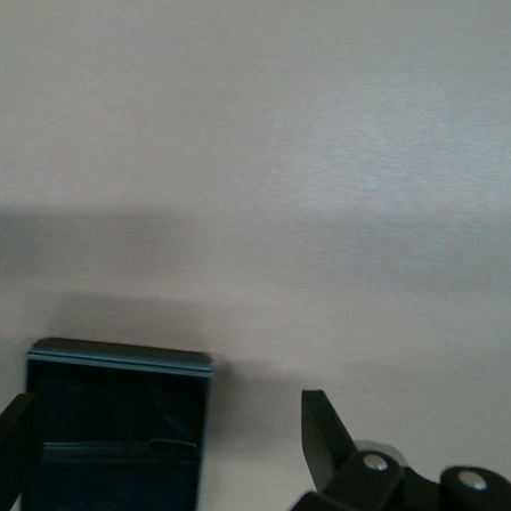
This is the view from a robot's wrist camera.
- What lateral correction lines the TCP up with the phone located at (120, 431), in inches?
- 0.8 in to the left
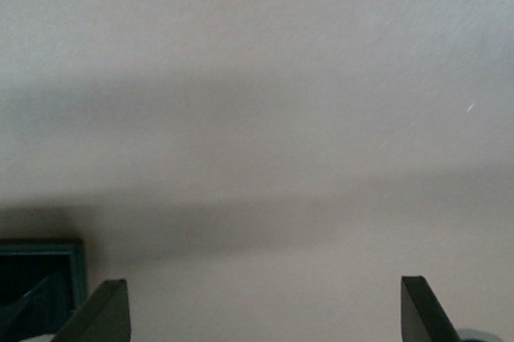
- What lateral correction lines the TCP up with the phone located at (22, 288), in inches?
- 6.1 in to the left
